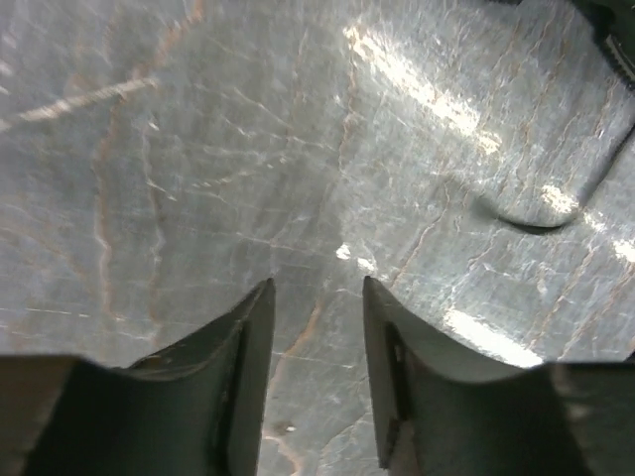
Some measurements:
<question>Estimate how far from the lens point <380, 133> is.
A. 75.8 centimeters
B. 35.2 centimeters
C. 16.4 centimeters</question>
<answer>C</answer>
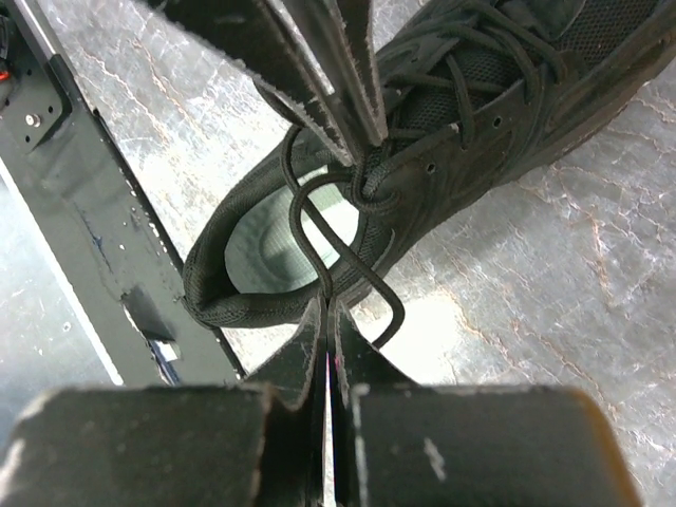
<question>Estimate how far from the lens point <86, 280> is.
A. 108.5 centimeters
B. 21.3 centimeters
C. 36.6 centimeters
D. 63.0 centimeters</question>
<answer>C</answer>
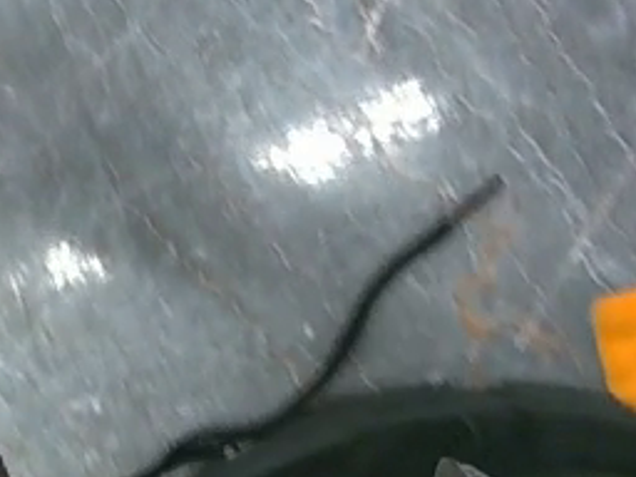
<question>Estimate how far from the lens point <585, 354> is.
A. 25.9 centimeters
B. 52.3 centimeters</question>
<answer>A</answer>
